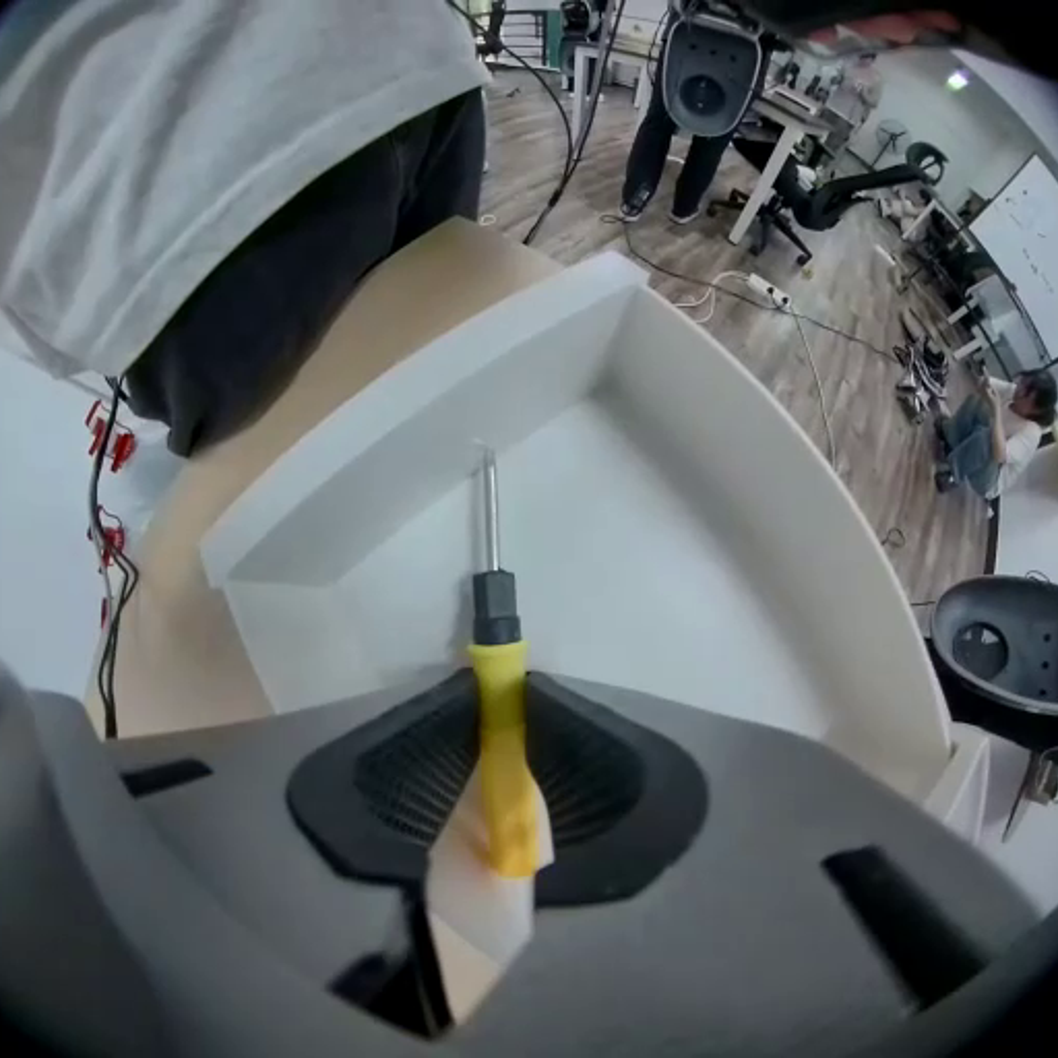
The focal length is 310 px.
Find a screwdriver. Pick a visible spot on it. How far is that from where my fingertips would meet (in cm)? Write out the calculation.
Where the fingertips would meet: pixel (480, 666), depth ≈ 10.7 cm
Screwdriver: pixel (501, 633), depth ≈ 10.0 cm
Forward = object depth − fingertip depth = 10.0 − 10.7 = -0.7 cm
Right of the fingertips ≈ 0.7 cm
Down from the fingertips ≈ -1.5 cm
Total distance = √(forward² + right² + down²) = √((-0.7)² + 0.7² + (-1.5)²) = 1.8 cm
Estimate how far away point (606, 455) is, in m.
0.132
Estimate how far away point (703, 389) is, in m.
0.094
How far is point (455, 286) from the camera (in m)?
0.164
